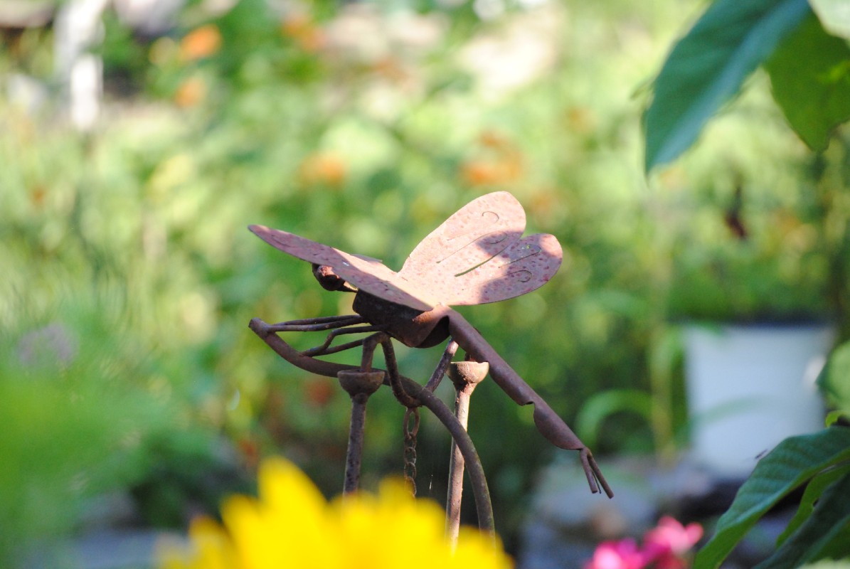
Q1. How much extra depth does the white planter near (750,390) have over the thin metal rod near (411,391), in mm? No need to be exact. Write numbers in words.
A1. one thousand seven hundred four millimetres

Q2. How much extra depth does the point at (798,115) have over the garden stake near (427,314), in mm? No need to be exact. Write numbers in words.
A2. one hundred forty-six millimetres

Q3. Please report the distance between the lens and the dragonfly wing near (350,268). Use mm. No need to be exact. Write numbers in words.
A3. six hundred thirty-six millimetres

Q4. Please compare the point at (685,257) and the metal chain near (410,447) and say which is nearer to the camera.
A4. the metal chain near (410,447)

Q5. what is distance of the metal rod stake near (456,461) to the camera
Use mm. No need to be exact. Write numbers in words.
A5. seven hundred six millimetres

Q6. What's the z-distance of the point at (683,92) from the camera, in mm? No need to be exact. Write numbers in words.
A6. seven hundred six millimetres

